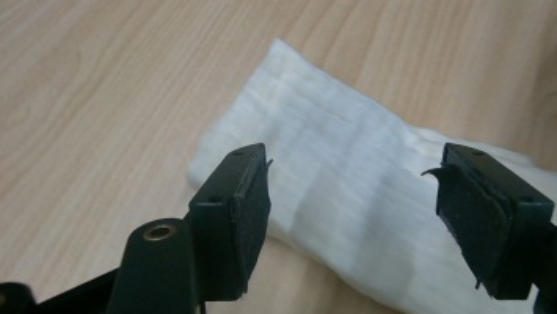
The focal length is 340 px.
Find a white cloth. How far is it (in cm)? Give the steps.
Position in the image: (353, 198)
Edges: (368, 294), (443, 136)
Span in pixels = √((443 − 368)² + (294 − 136)²) = 175 px
True span ≈ 7.8 cm
Distance = focal length × true span ÷ span in pixels = 340 × 7.8 ÷ 175 = 15.2 cm
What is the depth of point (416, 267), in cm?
13.6
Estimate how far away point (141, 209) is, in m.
0.144
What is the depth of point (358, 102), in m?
0.165
